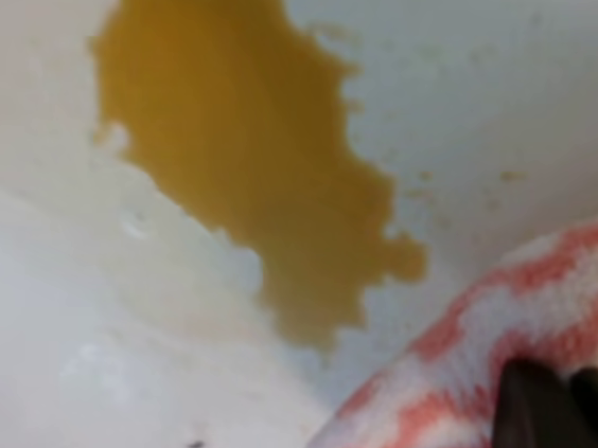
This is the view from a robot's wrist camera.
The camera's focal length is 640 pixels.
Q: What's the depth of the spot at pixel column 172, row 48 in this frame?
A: The camera is 17.6 cm from the spot at pixel column 172, row 48.
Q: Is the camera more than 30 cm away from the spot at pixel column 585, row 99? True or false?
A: false
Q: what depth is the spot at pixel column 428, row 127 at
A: Roughly 17.1 cm.
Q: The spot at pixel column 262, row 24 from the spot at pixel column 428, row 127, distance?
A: My estimate is 5.1 cm.
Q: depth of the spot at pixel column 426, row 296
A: 18.0 cm.
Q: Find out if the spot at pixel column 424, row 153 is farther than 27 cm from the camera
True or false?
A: false
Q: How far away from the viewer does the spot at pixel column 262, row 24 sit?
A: Its depth is about 17.1 cm.
